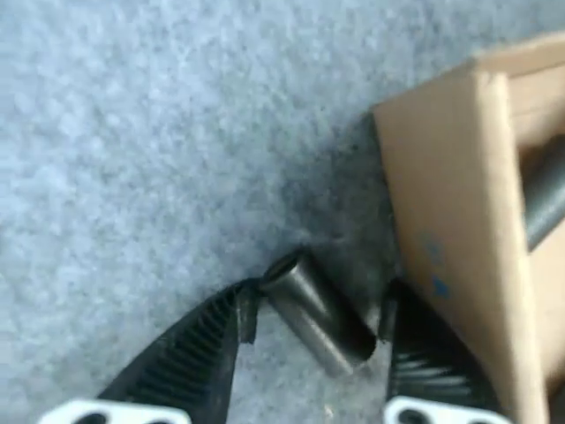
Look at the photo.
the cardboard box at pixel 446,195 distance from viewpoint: 8 centimetres
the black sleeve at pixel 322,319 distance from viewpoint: 10 centimetres
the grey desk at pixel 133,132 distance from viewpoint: 11 centimetres
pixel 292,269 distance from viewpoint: 10 centimetres
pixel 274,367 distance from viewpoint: 12 centimetres
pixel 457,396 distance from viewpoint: 8 centimetres
